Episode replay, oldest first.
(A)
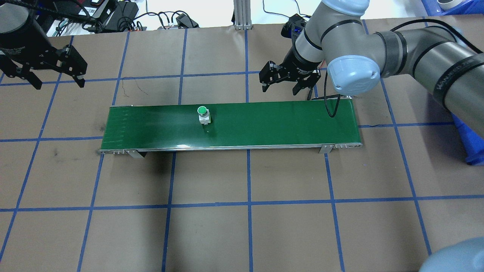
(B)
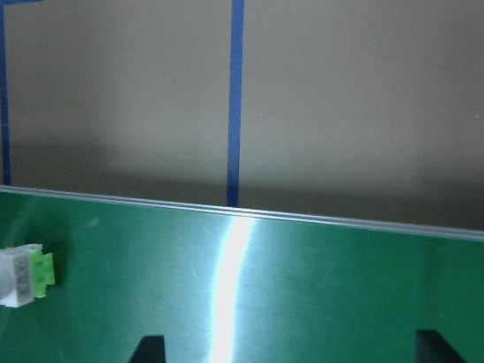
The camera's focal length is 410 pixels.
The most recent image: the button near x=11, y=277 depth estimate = 287 millimetres
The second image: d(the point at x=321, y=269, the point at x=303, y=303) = 26 millimetres
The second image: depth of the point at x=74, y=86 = 372 millimetres
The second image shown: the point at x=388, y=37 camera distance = 277 millimetres
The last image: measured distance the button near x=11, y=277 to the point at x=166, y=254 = 109 millimetres
